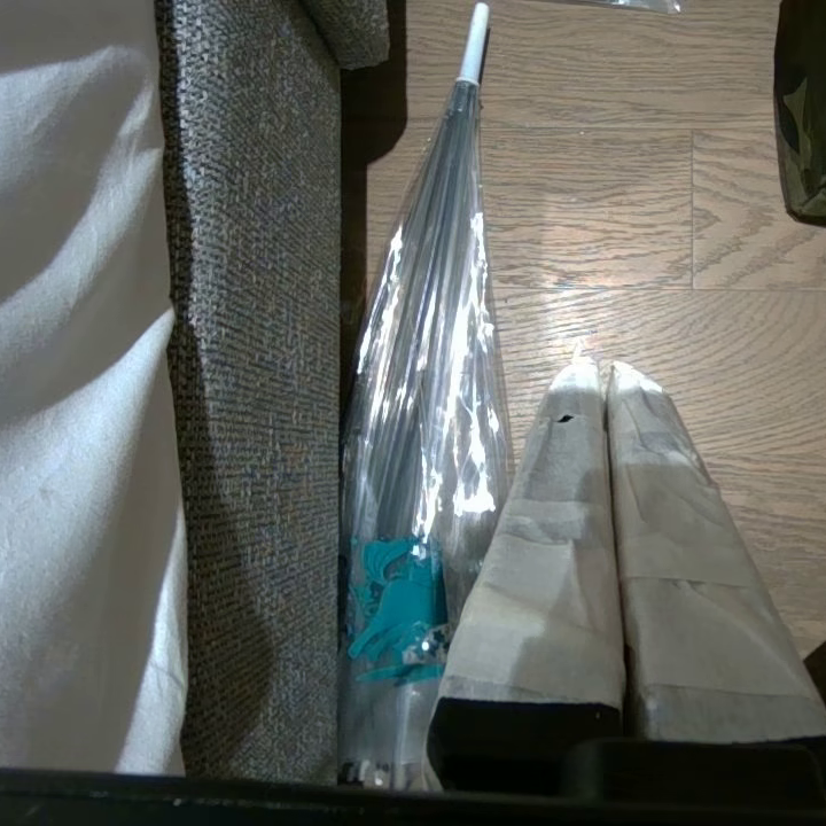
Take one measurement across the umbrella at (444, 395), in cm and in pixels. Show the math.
Real size: about 11.0 cm
Edges: (353, 394), (502, 397)
Size in the image = sqrt((502 - 353)^2 + (397 - 394)^2) = 149 px
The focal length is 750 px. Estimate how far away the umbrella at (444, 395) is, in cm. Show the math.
Distance from the camera = focal length * real size / size in the image = 750 * 11.0 / 149 = 55.4 cm
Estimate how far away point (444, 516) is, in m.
0.514
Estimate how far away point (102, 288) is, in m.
0.235
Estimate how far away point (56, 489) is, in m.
0.205
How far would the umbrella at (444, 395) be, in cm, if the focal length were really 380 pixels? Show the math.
Distance from the camera = focal length * real size / size in the image = 380 * 11.0 / 149 = 28.1 cm
